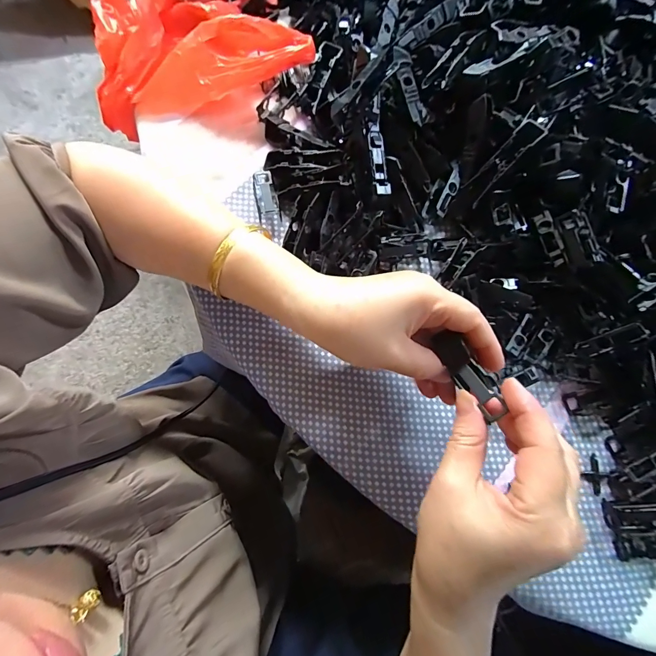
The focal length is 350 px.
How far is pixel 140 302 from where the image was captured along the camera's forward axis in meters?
1.105

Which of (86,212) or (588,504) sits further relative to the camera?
(588,504)

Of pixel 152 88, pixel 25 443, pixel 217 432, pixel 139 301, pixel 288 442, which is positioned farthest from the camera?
pixel 139 301

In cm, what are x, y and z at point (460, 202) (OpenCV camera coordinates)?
(11.1, -10.5, 29.4)

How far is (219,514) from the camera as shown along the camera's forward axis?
0.933ft

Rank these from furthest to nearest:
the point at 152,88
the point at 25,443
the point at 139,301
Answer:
the point at 139,301 > the point at 152,88 > the point at 25,443

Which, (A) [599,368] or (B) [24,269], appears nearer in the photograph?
(B) [24,269]

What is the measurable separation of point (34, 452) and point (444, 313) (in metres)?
0.247

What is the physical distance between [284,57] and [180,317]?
0.937 metres

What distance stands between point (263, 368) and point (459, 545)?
16.7 cm

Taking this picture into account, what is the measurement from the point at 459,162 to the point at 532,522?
0.258m

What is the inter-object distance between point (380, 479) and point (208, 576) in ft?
0.468

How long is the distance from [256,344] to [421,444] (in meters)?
0.145

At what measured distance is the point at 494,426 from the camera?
22.6cm

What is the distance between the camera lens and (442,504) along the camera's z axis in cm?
18.2

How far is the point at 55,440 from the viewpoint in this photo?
0.684ft

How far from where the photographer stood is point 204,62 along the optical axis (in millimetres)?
294

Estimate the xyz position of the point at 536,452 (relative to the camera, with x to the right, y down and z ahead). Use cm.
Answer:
(10.0, 6.0, 16.8)

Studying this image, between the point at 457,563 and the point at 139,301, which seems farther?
the point at 139,301

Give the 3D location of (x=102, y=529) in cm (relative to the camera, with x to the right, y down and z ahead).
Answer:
(-13.8, 12.3, 21.4)

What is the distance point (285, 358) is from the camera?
0.885 feet

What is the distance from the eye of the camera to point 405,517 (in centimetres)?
24.8

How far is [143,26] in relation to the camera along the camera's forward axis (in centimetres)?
30.6
